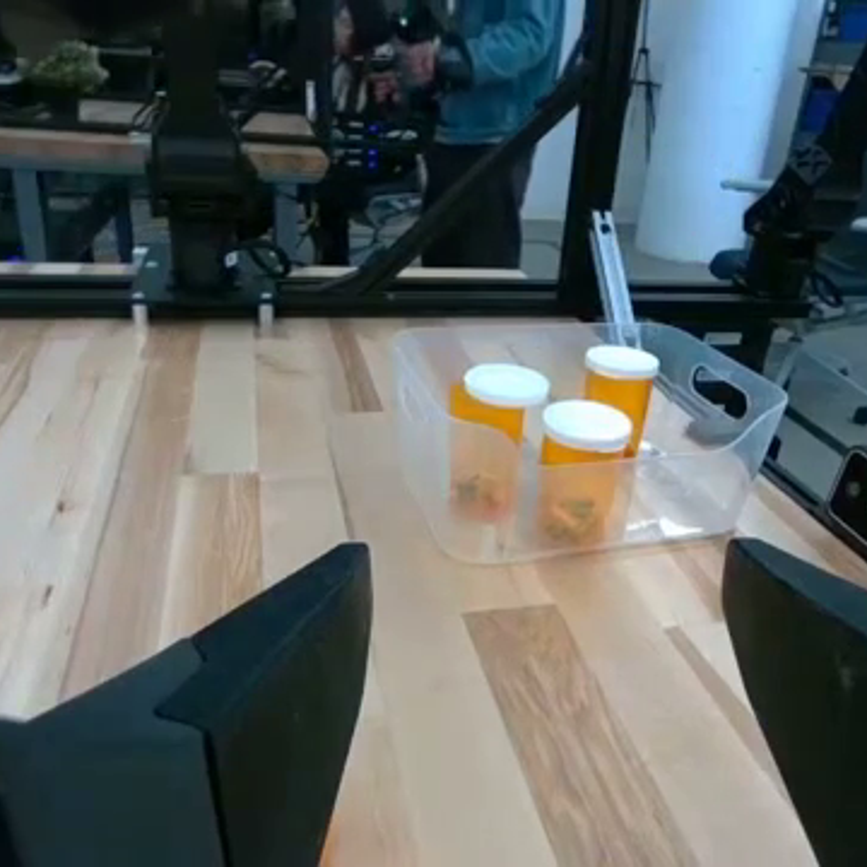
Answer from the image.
Operator: When laying out callouts, which side of the white cap near (588,425), left or right, is nearer the gripper?
Robot: left
Operator: If only the right half of the picture were blacked out, would the pill bottle near (620,364) be mostly blacked out too?
Robot: yes
Operator: On which side of the white cap near (588,425), right or left as the camera sees it, should a brace go so it doesn't tip when the gripper pulls it sideways?
Robot: left
